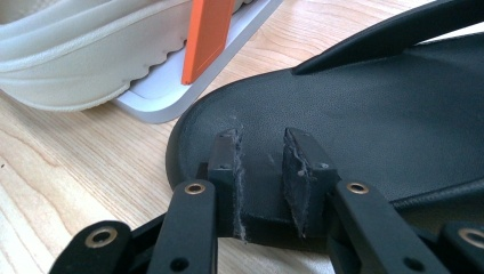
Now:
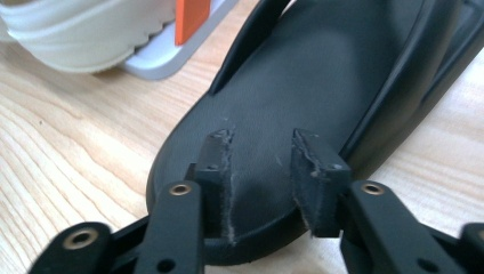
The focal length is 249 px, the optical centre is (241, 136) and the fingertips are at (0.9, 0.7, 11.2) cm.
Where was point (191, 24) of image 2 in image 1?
[203, 60]
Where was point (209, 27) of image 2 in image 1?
[222, 63]
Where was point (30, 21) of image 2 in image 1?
out of view
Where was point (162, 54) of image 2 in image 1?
[164, 92]
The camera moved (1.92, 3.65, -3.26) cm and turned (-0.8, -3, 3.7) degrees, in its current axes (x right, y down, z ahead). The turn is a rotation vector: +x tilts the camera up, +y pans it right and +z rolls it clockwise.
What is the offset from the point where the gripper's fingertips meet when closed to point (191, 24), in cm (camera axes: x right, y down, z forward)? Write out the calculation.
Match in image 1: (203, 60)
Lens distortion: small
Corrected for the turn = (203, 60) rotated by (0.8, 3, -3.7) degrees = (211, 59)
Shift in y = 59 - 24 = 35 px
Pixels from centre = 59 - 136 = -77 px
Depth = (focal length × move down - pixels from centre × move ahead) / shift = (249 × 3.65 - (-77) × (-3.26)) / 35 = (908.85 - 251.02) / 35 = 657.83 / 35 = 18.8 cm
Right of the camera = (x - centre x) × depth / focal length = (191 - 241) × 18.8 / 249 = -3.8 cm
Down from the camera = (y - centre y) × depth / focal length = (24 - 136) × 18.8 / 249 = -8.5 cm
From the fingertips = (right, down, depth) - fingertips = (-3.8, -8.5, 18.8) - (0.9, 0.7, 11.2) = (-4.7, -9.2, 7.6) cm
Would closing now pinch that exact spot? no
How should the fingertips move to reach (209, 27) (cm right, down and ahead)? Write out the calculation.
Match in image 1: (222, 63)
Lens distortion: small
Corrected for the turn = (222, 63) rotated by (0.8, 3, -3.7) degrees = (230, 60)
Shift in y = 60 - 27 = 33 px
Pixels from centre = 60 - 136 = -76 px
Depth = (focal length × move down - pixels from centre × move ahead) / shift = (249 × 3.65 - (-76) × (-3.26)) / 33 = (908.85 - 247.76) / 33 = 661.09 / 33 = 20.0 cm
Right of the camera = (x - centre x) × depth / focal length = (209 - 241) × 20.0 / 249 = -2.6 cm
Down from the camera = (y - centre y) × depth / focal length = (27 - 136) × 20.0 / 249 = -8.8 cm
From the fingertips = (right, down, depth) - fingertips = (-2.6, -8.8, 20.0) - (0.9, 0.7, 11.2) = (-3.5, -9.5, 8.8) cm
Would closing now pinch that exact spot? no
